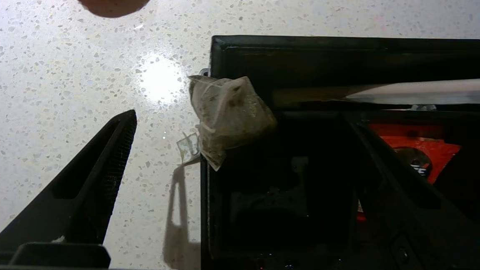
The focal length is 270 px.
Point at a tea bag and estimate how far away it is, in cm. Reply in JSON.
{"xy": [229, 116], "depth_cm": 10.9}
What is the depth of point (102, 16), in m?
0.211
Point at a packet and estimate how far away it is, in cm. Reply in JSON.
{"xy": [416, 153], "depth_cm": 16.8}
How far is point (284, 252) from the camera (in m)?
0.153
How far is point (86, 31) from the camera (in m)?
0.210
